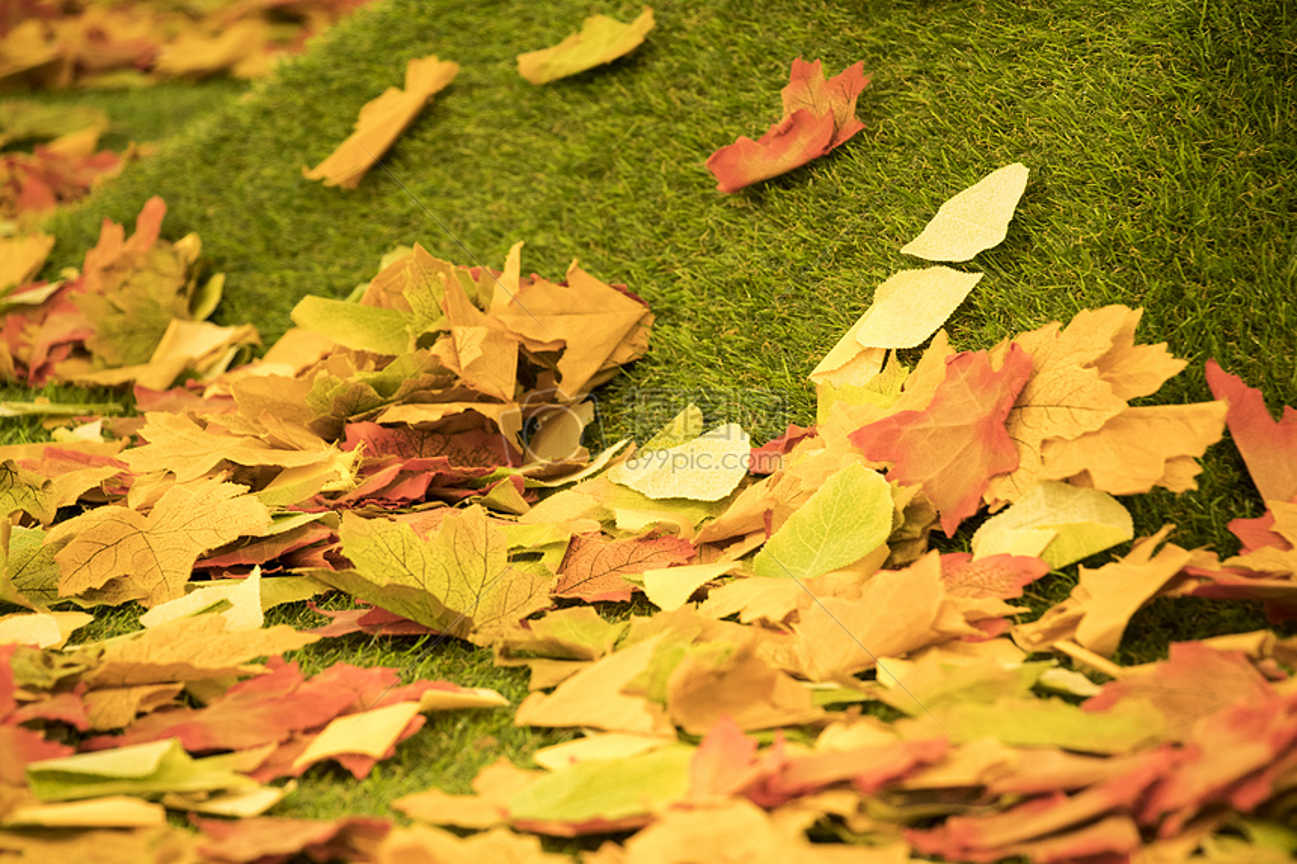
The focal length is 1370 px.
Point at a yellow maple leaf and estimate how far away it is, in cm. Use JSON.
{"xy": [153, 540], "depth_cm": 58.6}
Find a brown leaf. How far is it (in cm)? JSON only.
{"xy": [614, 563], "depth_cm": 57.6}
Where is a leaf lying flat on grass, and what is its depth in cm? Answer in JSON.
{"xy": [797, 127], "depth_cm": 69.5}
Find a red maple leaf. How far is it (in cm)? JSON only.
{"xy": [953, 435], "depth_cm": 55.5}
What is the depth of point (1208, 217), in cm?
58.6
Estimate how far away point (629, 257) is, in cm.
74.2
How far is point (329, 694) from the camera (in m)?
0.501
